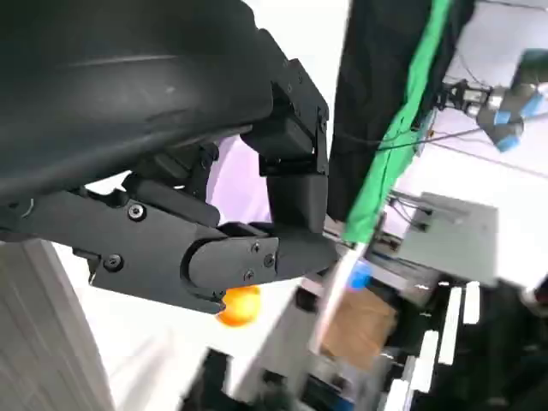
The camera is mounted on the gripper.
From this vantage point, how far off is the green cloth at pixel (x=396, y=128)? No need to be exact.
32 inches.
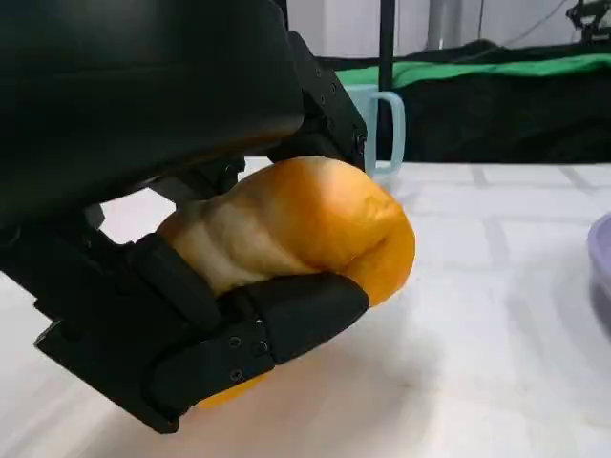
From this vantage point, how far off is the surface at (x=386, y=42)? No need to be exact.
25 inches.
